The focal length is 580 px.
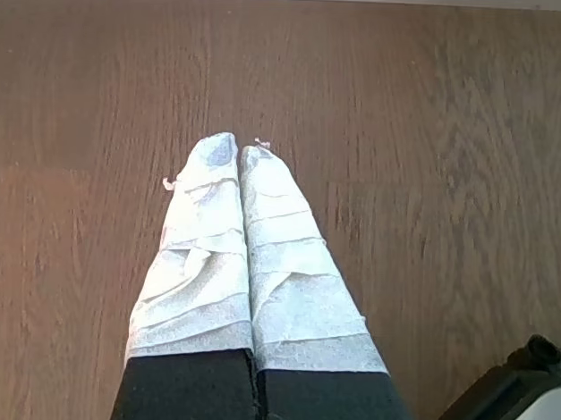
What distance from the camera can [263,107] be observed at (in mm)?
701

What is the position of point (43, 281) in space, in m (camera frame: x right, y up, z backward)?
(-0.267, -0.082, -0.631)

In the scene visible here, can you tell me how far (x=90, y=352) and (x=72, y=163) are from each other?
218 millimetres

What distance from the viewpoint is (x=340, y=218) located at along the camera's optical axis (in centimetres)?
69.6

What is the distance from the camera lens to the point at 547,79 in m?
0.758

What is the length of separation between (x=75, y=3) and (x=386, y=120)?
1.334 ft

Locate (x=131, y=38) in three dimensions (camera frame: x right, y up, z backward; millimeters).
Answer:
(-182, 210, -688)

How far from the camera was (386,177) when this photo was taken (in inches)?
28.01

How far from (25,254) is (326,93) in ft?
1.318

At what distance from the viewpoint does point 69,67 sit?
0.670 metres

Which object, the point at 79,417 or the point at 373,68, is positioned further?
the point at 373,68

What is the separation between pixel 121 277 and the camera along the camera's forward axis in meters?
0.646

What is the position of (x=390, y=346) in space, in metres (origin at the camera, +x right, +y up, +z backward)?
(0.118, -0.150, -0.682)

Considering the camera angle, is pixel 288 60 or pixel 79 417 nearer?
pixel 79 417

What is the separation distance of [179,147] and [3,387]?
33.5 centimetres

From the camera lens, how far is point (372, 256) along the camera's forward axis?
0.696 m

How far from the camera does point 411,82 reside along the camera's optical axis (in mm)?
733

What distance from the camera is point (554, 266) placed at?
2.377 ft

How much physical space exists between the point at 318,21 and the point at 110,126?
28.7 centimetres

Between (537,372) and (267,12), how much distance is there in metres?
0.483
